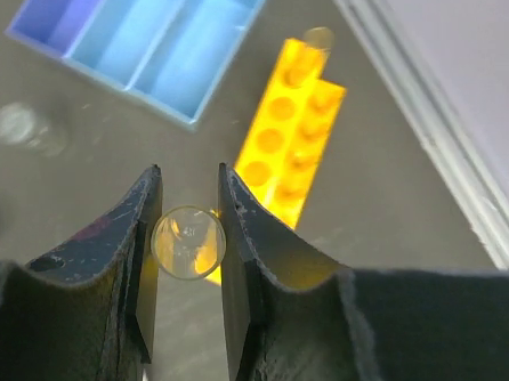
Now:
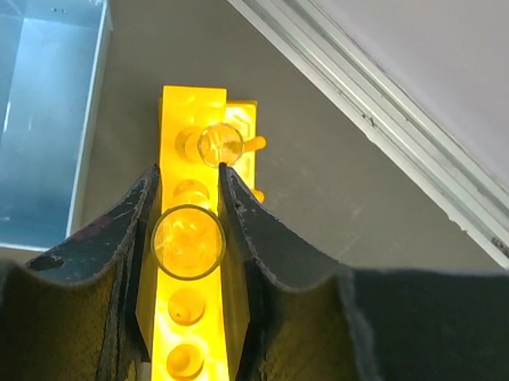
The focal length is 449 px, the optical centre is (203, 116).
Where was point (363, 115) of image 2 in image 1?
[427, 134]
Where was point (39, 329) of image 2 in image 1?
on the gripper
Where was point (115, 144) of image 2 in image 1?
[238, 89]
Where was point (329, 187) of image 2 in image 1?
[381, 172]
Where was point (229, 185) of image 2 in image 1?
on the gripper
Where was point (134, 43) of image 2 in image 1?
[273, 29]
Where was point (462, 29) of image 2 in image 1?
out of view
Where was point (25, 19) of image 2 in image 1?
out of view
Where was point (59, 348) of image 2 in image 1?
on the gripper
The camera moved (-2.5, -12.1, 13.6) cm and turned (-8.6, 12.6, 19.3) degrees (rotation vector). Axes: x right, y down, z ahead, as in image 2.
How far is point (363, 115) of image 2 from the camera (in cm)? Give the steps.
Match in image 1: (427, 134)
Lens distortion: small
With the camera's turn undone = (427, 134) rotated by (8.6, -12.6, -19.3) degrees = (301, 14)
Parallax in y = 14 - 115 = -101 px
Pixels from centre = 14 - 116 = -102 px
Depth = (focal length · move down - pixels from centre · move ahead) / parallax = (449 · (-12.1) - (-102) · 13.6) / (-101) = (-5432.9 - (-1387.2)) / (-101) = -4045.7 / (-101) = 40.1 cm
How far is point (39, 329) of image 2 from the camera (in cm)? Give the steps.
Match in image 1: it moves with the camera, so can't triangulate
Estimated depth ≈ 3.5 cm
